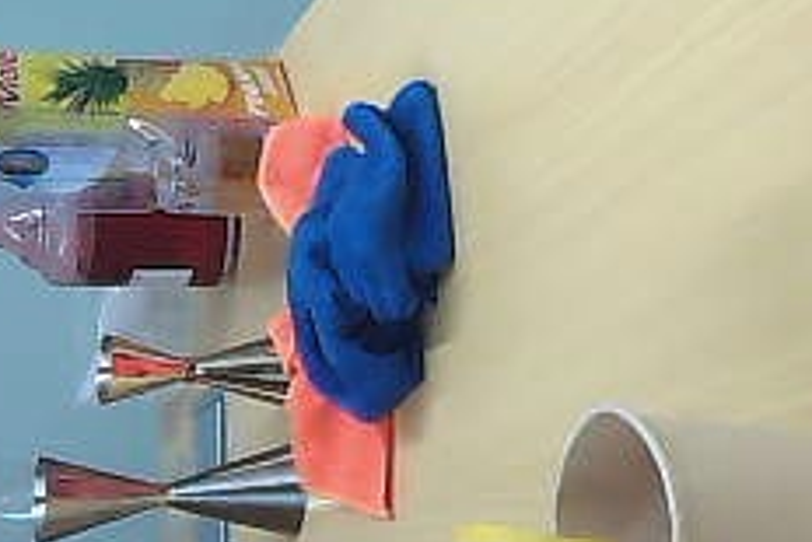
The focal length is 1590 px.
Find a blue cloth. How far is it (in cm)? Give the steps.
Pixel: (369, 250)
Edges: (333, 395), (416, 81)
Apparent size = sqrt((416 - 333)^2 + (395 - 81)^2) = 325 px
Physical size ≈ 17.1 cm
Depth = focal length * physical size / apparent size = 1590 * 17.1 / 325 = 83.7 cm
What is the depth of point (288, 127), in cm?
98.6
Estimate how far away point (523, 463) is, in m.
0.721
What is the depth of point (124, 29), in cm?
228.8
